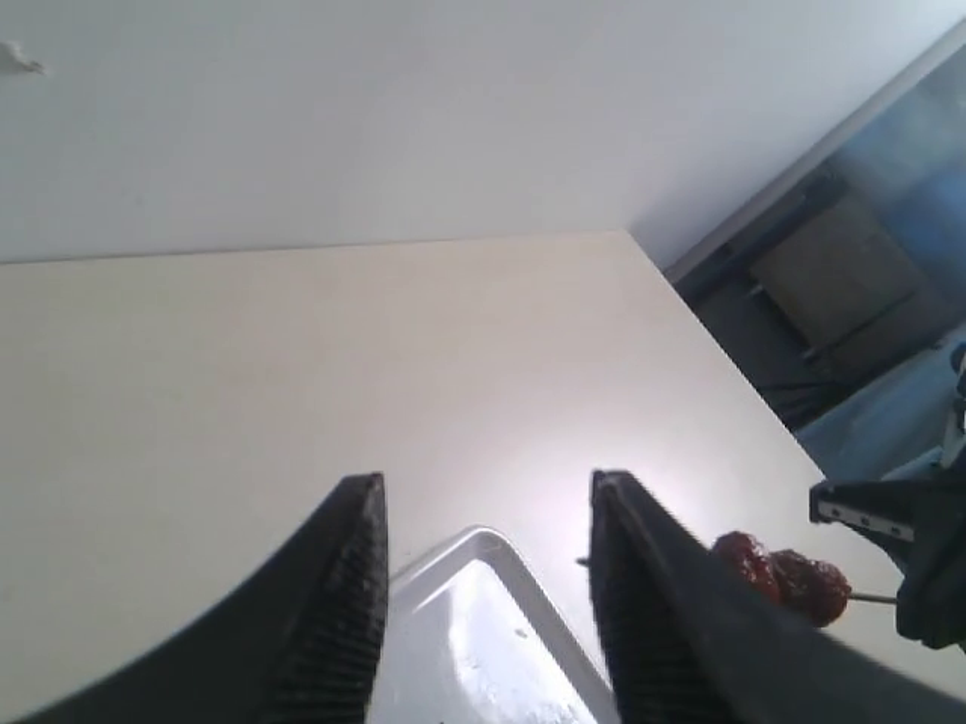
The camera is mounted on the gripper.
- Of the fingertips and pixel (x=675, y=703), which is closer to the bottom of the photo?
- pixel (x=675, y=703)
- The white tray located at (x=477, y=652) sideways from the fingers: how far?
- left by 0.1 inches
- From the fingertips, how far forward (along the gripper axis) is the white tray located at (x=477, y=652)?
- 8.8 inches
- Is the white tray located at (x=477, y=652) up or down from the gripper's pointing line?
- down
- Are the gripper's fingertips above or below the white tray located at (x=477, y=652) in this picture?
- above
